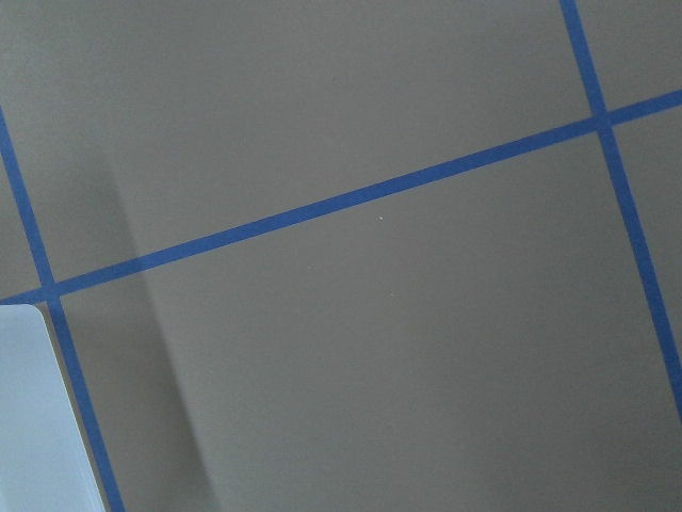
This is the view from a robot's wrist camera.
1. What is the distance between the spot at pixel [578, 79] and the spot at pixel [534, 204], measured point to point in cm?
9 centimetres
2. Find out if the spot at pixel [60, 262] is farther than 46 centimetres from the camera
(yes/no)
no
3. So how far is the spot at pixel [50, 468] from the spot at pixel [562, 409] in cm?
36 centimetres
4. Can you tell how far the spot at pixel [640, 376] is from the camera in cm?
33 centimetres
5. How far off is the spot at pixel [60, 262] from the spot at pixel [640, 376] in cm?
41 centimetres
